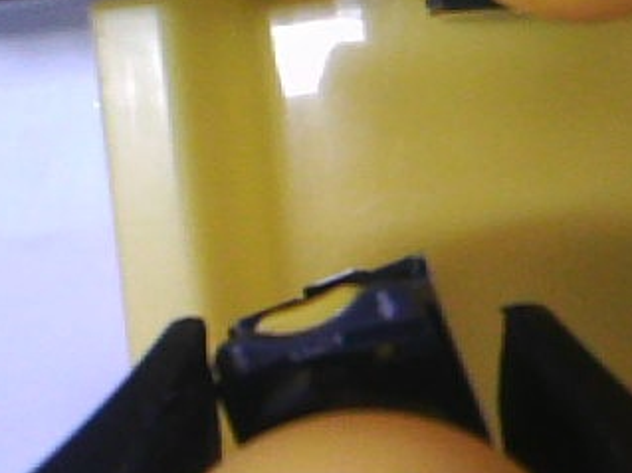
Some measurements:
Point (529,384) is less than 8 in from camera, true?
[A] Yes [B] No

[A] Yes

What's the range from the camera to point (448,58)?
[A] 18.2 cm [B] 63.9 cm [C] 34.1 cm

[A] 18.2 cm

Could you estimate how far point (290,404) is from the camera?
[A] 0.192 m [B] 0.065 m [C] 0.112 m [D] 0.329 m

[C] 0.112 m

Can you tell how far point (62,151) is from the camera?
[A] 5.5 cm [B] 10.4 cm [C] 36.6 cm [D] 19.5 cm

[D] 19.5 cm

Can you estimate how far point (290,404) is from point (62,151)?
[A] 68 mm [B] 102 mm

[B] 102 mm

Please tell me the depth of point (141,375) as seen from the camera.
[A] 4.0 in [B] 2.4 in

[A] 4.0 in

